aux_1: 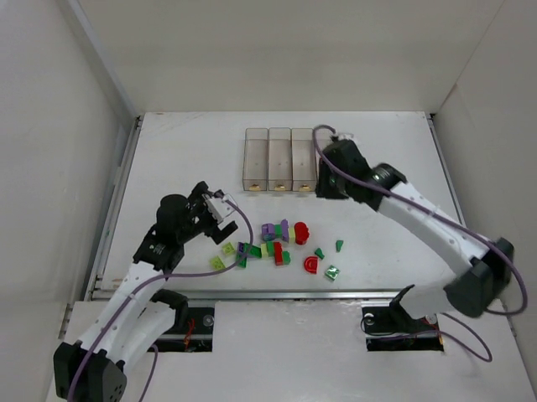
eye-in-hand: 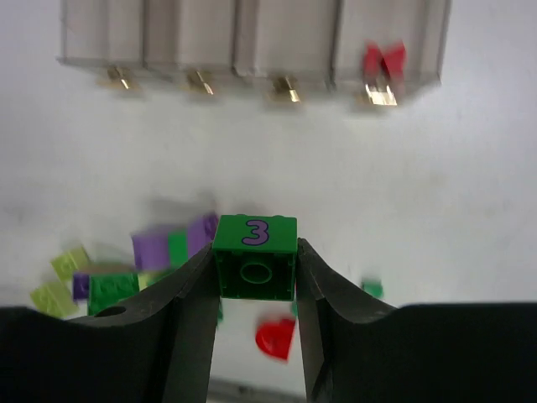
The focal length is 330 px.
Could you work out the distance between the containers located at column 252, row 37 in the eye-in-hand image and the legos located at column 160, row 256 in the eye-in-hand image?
Going straight from the containers located at column 252, row 37 in the eye-in-hand image to the legos located at column 160, row 256 in the eye-in-hand image covers 227 millimeters.

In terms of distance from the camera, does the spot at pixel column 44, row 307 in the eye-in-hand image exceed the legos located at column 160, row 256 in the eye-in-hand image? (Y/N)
Y

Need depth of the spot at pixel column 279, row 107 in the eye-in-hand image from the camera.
The spot at pixel column 279, row 107 in the eye-in-hand image sits 324 millimeters from the camera.

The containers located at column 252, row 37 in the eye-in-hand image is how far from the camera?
The camera sees the containers located at column 252, row 37 in the eye-in-hand image at a depth of 317 millimeters.

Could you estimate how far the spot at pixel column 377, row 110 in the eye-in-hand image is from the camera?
Along the camera's viewing axis, the spot at pixel column 377, row 110 in the eye-in-hand image is 308 millimeters out.

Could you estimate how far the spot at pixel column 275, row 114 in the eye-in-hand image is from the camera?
The distance between the lens and the spot at pixel column 275, row 114 in the eye-in-hand image is 325 millimeters.

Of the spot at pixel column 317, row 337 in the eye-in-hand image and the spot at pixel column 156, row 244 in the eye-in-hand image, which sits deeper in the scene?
Of the spot at pixel column 317, row 337 in the eye-in-hand image and the spot at pixel column 156, row 244 in the eye-in-hand image, the one farther from the camera is the spot at pixel column 156, row 244 in the eye-in-hand image.

